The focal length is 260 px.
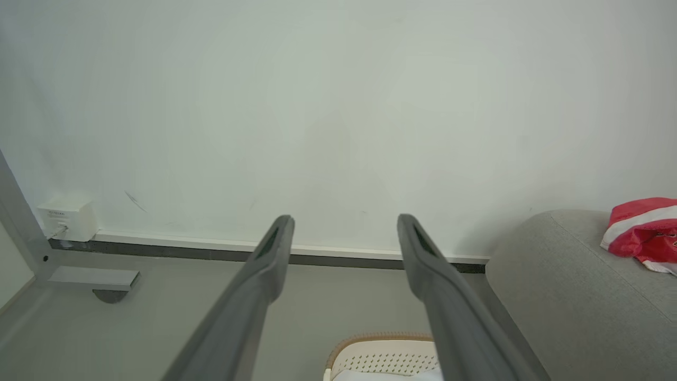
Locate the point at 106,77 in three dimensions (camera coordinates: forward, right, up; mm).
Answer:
(456, -435, 233)

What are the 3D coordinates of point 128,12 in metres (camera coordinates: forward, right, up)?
(0.410, -0.358, 0.322)

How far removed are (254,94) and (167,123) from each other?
7.47 inches

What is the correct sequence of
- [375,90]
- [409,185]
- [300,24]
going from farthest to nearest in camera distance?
[409,185]
[375,90]
[300,24]

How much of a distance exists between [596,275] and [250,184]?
2.311 ft

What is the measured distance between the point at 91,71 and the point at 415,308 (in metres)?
0.879

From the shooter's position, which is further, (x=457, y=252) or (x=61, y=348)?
(x=457, y=252)

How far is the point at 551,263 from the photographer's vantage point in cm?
50.5

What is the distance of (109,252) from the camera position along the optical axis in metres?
0.648

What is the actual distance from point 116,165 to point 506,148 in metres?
0.895

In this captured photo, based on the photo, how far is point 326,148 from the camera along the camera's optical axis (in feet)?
1.875

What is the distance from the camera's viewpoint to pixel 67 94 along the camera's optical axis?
0.463 metres

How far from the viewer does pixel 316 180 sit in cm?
61.0

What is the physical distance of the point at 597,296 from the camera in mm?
419

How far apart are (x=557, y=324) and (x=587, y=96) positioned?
0.504 metres

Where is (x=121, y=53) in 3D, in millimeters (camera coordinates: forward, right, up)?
(439, -392, 268)

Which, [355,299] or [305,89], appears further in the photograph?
[355,299]

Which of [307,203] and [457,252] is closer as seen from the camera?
[307,203]

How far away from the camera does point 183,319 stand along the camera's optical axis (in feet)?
1.825

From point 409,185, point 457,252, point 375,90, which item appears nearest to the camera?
point 375,90

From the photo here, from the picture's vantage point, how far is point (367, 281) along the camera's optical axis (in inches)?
29.16

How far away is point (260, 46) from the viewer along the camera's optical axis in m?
0.457
